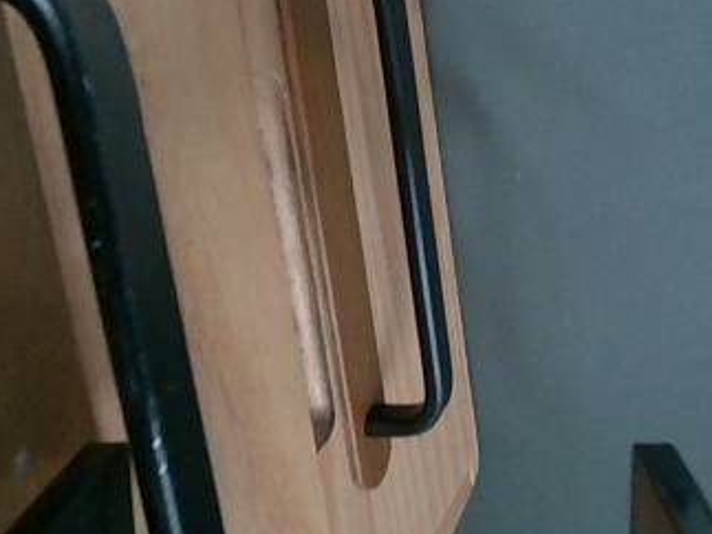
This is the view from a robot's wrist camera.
Work out how far the spot at pixel column 538, row 126 is from the camera's viewpoint. (in m)

about 0.386 m

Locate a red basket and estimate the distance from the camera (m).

I don't see a red basket.

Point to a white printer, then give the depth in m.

I can't tell, because I don't see any white printer.

Where in the image do you see a long black bar handle, and how far from the camera (in m)?

column 117, row 237, 0.134 m

